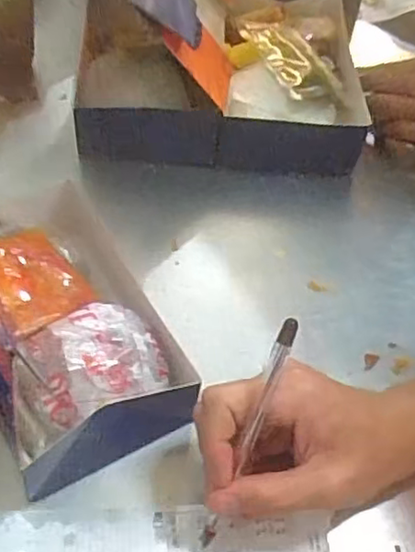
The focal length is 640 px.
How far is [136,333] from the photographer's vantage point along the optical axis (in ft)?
1.201

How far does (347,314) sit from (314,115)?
155 mm

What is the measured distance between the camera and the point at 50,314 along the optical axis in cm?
37.9

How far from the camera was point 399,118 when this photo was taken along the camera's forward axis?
530 millimetres

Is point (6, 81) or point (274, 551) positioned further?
point (6, 81)

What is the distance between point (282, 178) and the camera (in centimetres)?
51.3

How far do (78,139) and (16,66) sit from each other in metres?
0.092

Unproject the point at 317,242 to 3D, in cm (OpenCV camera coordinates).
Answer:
(8.0, -2.4, 48.2)

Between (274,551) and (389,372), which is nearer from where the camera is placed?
(274,551)

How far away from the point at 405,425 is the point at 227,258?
18.1cm

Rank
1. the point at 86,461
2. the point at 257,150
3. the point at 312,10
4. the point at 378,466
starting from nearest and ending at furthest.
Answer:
the point at 378,466, the point at 86,461, the point at 257,150, the point at 312,10

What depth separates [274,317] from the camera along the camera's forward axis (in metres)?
0.448

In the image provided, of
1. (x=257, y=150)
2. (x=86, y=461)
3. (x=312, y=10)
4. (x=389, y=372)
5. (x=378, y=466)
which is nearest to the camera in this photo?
(x=378, y=466)

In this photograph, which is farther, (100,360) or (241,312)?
(241,312)

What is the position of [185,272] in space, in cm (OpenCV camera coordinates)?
(-1.6, -0.2, 45.6)

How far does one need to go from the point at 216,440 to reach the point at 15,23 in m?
0.359

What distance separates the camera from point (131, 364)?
0.352 m

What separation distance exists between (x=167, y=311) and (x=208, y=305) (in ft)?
0.096

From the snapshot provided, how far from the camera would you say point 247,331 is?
441 millimetres

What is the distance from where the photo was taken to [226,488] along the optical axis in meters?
0.317

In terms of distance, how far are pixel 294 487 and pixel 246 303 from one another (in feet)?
0.524

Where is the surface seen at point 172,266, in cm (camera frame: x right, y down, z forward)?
(-2.5, -0.7, 45.5)

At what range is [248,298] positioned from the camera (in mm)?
452
